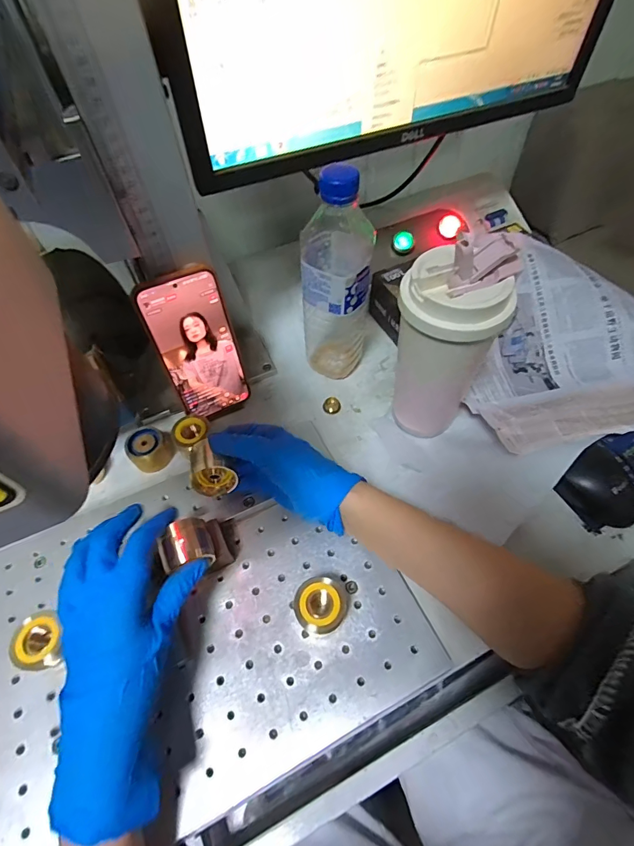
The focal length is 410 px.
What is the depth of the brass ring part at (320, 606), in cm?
33.4
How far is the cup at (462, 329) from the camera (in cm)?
37.2
